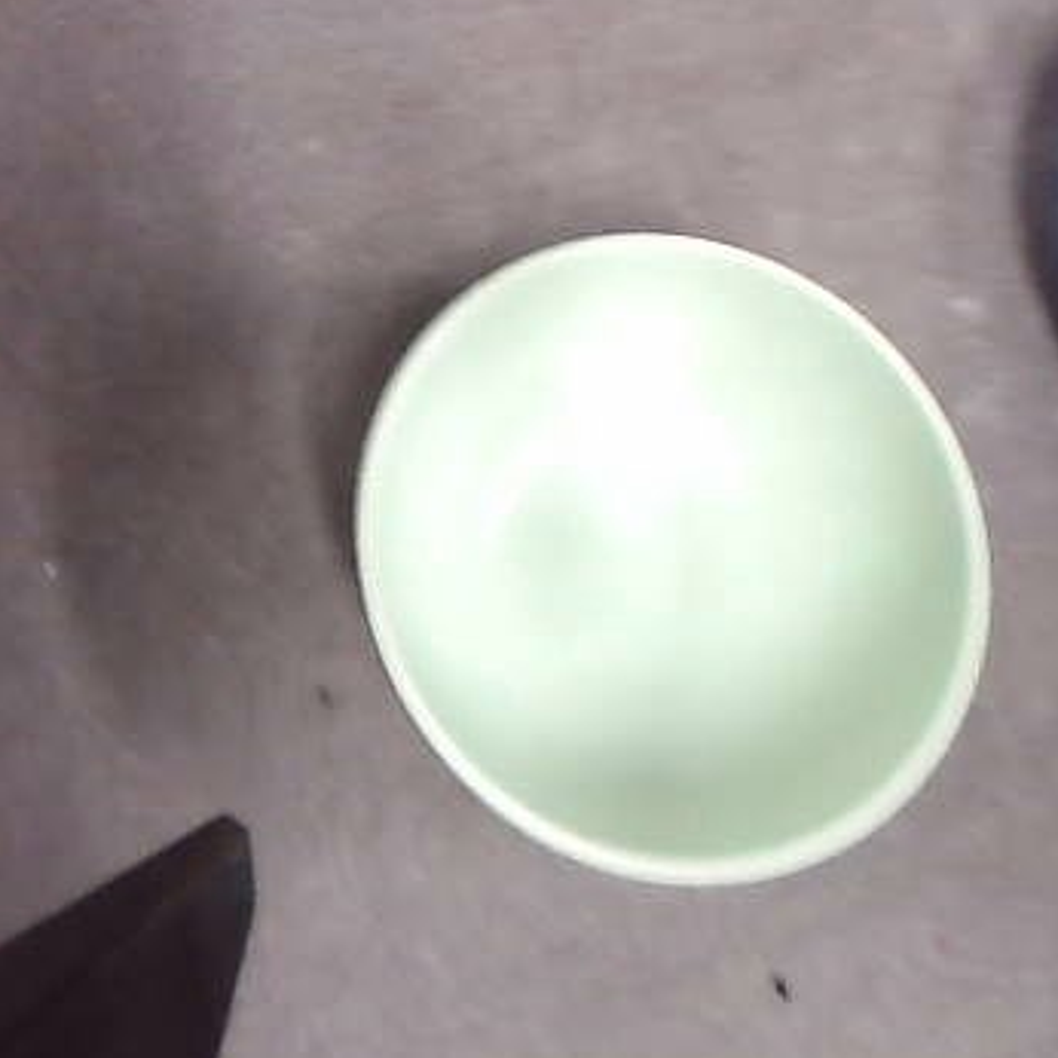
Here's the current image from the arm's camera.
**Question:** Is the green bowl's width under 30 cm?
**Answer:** yes

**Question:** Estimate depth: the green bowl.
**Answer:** approx. 34.1 cm

